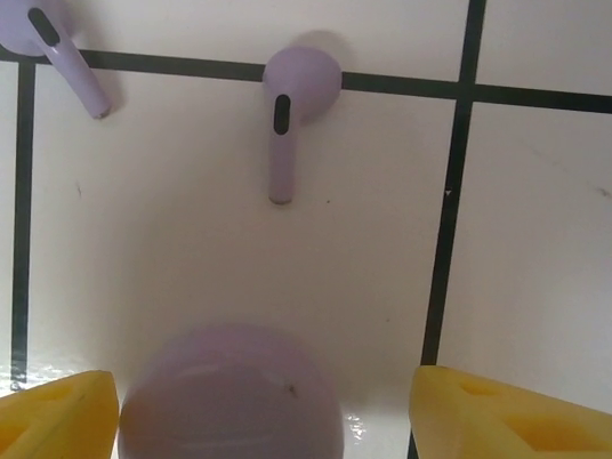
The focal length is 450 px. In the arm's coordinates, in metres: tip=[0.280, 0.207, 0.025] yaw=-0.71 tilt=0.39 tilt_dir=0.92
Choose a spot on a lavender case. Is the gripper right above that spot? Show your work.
Lavender case: at (231, 416)
Spot straight below the gripper: (263, 392)
Gap right in the picture ≈ -0.006 m
Gap up in the picture ≈ -0.005 m
Picture right, in the arm's axes = (cos(yaw), sin(yaw)) = (cos(-0.71), sin(-0.71)) = (0.758, -0.652)
Picture up, in the arm's axes = (-sin(yaw), cos(yaw)) = (0.652, 0.758)
Move = gap right × picture right + gap up × picture up = -0.006 × (0.758, -0.652) + (-0.005) × (0.652, 0.758) = (-0.008, 0.000) m
Goal = tip + move = (0.280, 0.207) + (-0.008, 0.000) = (0.272, 0.207) m
Distance to move = √((-0.008)² + 0.000²) = 0.008 m
Lined up (within 0.02 m)? 0.008 < 0.02, so yes
